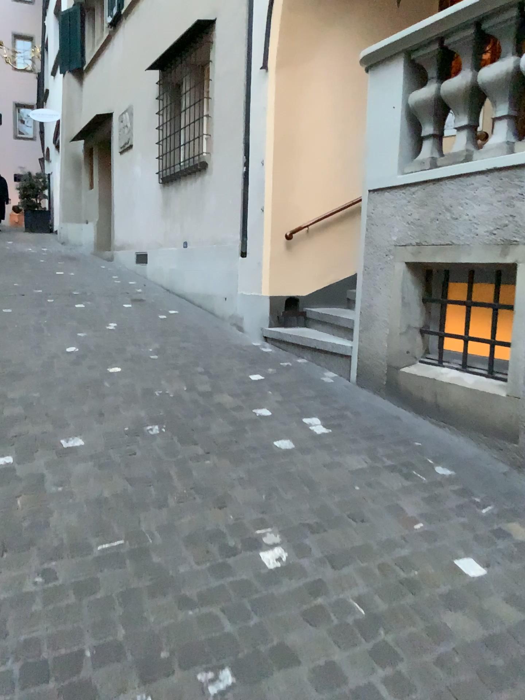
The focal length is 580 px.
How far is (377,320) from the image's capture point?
12.9 ft

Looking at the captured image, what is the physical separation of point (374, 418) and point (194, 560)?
179 cm

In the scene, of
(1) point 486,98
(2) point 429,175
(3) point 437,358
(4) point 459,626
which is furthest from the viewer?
(3) point 437,358

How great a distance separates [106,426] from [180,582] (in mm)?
1410

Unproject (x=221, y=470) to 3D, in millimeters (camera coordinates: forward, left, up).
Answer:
(2807, 194, -621)

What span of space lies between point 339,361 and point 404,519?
2258 mm

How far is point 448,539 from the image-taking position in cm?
234

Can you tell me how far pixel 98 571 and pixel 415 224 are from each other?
8.94ft

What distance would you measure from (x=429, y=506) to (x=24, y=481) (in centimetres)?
181

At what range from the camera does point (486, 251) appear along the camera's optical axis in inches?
125

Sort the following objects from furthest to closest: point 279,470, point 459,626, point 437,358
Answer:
point 437,358 → point 279,470 → point 459,626

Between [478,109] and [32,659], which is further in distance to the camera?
[478,109]

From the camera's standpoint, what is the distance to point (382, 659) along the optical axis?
169cm

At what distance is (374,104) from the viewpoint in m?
3.98

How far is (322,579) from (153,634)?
62 centimetres

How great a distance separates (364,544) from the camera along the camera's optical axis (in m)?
2.27

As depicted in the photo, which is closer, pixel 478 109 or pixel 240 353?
pixel 478 109

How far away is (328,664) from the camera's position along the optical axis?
1.66m

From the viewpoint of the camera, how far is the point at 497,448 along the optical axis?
3.17 metres

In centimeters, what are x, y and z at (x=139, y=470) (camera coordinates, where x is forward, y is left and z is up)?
(275, 58, -61)

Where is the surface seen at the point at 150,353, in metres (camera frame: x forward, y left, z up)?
(4.59, 0.88, -0.08)

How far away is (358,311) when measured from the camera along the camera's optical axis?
4.17 m

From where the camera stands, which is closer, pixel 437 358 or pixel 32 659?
pixel 32 659
